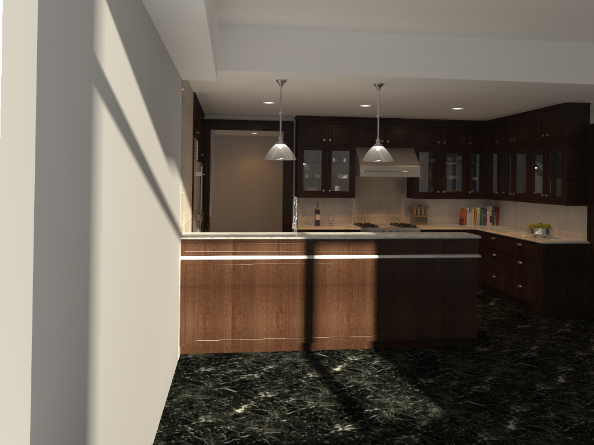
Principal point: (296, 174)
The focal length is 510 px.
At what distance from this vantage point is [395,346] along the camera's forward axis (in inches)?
195

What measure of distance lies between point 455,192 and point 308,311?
4.23 meters

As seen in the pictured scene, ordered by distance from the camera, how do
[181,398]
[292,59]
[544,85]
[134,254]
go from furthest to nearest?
[544,85], [292,59], [181,398], [134,254]

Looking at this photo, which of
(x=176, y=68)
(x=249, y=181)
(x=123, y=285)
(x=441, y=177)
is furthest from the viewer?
(x=249, y=181)

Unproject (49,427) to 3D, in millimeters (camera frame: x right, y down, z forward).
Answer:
(-635, 650, 1311)

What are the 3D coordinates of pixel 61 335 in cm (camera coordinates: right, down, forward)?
(-64, 44, 140)

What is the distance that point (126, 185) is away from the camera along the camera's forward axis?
223 centimetres

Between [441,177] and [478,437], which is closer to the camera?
[478,437]

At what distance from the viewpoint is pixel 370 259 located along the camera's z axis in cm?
484

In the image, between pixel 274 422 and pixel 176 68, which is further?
pixel 176 68

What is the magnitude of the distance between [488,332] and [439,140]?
342 centimetres

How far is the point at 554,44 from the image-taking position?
5.01 m

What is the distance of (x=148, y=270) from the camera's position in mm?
2835

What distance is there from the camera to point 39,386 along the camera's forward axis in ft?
4.06

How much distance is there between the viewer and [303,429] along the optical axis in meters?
3.30

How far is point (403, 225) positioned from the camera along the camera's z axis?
7.90 metres

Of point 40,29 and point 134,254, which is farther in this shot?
point 134,254

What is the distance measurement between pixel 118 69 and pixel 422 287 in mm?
3771

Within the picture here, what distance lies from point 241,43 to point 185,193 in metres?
1.53

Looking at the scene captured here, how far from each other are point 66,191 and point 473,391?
3595 mm

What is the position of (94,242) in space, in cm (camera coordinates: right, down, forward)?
(-68, 23, 172)

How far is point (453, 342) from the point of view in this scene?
5.02 metres

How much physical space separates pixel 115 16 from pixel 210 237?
2.91m
